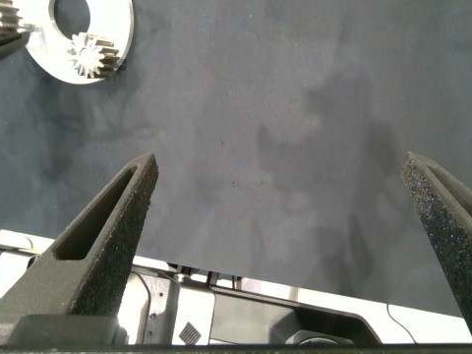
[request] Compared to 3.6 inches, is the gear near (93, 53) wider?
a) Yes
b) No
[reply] b)
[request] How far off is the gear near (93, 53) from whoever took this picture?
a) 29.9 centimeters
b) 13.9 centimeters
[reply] a)
